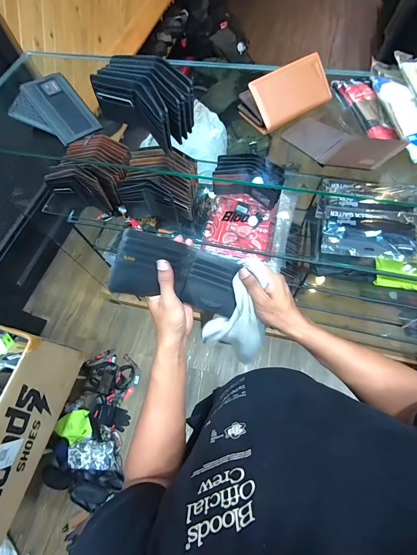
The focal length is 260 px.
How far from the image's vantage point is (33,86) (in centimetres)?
54.7

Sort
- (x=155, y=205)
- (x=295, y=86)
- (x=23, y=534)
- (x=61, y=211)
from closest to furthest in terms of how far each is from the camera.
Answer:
(x=295, y=86), (x=155, y=205), (x=61, y=211), (x=23, y=534)

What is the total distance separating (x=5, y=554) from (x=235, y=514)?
5.316 ft

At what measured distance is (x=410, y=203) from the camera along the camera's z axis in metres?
0.744

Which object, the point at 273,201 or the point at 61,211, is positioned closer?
the point at 273,201

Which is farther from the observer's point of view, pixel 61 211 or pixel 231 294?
pixel 61 211

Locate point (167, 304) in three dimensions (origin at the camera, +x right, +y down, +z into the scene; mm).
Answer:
(-61, 40, 382)

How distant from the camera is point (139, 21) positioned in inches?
78.23

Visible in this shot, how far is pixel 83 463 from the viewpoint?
1221 millimetres

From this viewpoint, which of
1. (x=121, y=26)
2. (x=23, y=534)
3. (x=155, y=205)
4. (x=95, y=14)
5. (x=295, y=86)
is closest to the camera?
(x=295, y=86)

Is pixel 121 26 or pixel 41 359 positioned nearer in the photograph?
pixel 41 359

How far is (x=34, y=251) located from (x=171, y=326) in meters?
1.576

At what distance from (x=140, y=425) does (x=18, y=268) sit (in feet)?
5.017

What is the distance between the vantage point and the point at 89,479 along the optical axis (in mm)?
1214

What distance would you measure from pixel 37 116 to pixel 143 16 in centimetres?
223.1

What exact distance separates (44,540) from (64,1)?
9.019ft

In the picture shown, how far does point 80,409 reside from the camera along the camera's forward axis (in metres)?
1.337

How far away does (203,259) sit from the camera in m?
0.414

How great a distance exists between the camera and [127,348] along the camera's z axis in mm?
1518

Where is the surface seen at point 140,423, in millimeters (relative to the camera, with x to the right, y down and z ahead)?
(-107, 228, 401)

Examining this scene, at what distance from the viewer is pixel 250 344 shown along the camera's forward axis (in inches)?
18.27

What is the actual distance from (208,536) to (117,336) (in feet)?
4.762

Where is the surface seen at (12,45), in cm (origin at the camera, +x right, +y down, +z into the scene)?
(-93.3, -110.2, 122.3)
